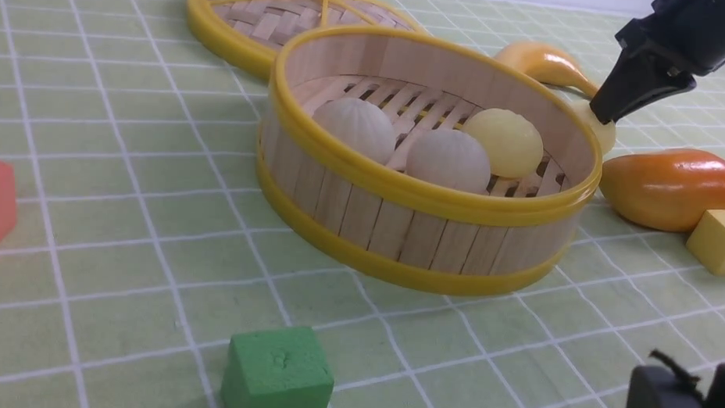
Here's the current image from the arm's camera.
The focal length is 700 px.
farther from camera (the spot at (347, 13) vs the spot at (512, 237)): The spot at (347, 13)
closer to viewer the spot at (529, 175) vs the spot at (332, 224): The spot at (332, 224)
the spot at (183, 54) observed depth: 0.552 m
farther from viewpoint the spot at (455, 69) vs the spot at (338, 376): The spot at (455, 69)
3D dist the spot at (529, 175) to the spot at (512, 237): 0.105 m
